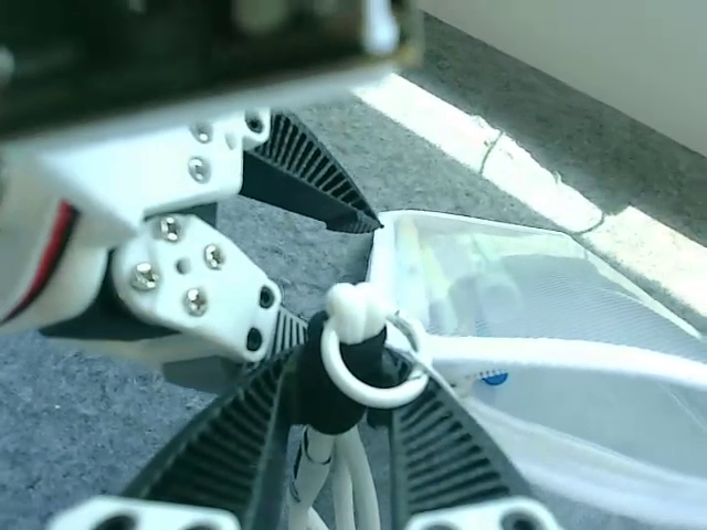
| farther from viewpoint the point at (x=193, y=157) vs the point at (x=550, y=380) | point at (x=550, y=380) |
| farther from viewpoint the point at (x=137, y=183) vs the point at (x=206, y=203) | point at (x=206, y=203) |
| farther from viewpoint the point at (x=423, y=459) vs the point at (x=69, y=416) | point at (x=69, y=416) |
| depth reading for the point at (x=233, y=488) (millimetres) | 83 |
